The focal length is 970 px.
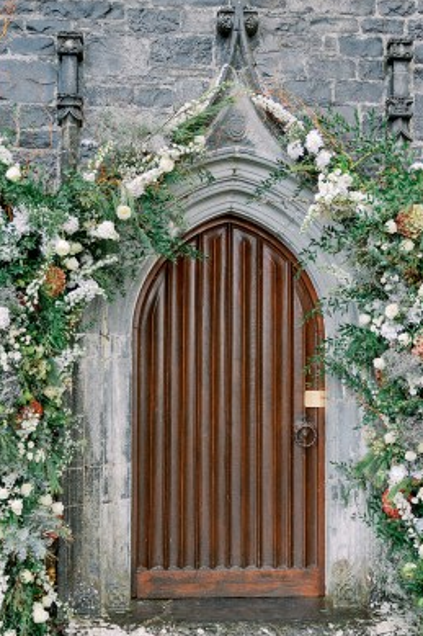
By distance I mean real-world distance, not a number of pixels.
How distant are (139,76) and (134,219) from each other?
95 cm

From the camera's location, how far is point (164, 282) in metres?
5.49

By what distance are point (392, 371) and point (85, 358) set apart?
1.62m

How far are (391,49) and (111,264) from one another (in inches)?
77.8

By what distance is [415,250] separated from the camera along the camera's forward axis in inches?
191

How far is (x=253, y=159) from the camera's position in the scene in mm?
5326

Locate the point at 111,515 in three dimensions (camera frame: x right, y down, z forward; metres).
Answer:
(-0.54, 1.06, 5.19)

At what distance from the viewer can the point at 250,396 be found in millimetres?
5496

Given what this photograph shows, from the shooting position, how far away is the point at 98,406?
5210mm

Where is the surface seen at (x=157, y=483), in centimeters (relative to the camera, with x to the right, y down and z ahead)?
(-30, 93, 542)

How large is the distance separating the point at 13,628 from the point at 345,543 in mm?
1837

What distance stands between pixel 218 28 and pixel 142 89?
0.53m

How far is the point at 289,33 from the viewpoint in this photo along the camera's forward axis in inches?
219

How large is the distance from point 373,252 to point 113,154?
1448 mm

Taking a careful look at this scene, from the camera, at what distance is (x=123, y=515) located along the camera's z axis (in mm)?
5205

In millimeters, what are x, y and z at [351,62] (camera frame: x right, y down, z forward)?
(798, -1447, 5576)

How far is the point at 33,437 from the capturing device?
4718 millimetres

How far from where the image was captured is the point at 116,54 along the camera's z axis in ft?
18.0
